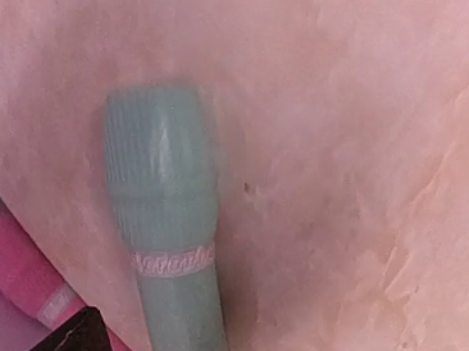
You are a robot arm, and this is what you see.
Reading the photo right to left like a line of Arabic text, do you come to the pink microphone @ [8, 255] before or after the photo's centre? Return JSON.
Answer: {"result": "after"}
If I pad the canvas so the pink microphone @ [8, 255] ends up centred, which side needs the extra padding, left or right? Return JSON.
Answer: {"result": "left"}
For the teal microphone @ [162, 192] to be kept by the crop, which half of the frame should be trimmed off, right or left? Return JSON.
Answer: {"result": "right"}
